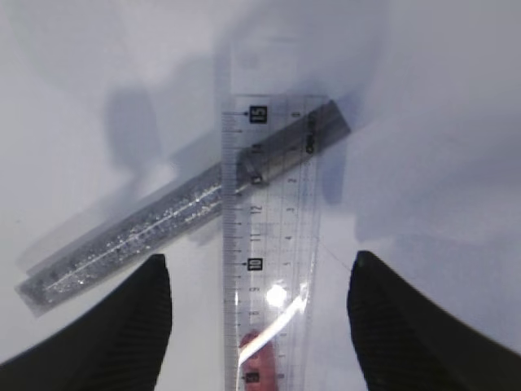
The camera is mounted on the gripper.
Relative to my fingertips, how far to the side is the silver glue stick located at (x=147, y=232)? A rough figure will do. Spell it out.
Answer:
left thirty-seven millimetres
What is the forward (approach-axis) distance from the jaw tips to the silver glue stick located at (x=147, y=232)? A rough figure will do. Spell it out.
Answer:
eighteen millimetres
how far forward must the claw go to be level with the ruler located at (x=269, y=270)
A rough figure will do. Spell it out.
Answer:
twenty-two millimetres
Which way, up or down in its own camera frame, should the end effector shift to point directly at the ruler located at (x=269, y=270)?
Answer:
down
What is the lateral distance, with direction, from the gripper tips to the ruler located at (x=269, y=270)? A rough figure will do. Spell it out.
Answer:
right four millimetres
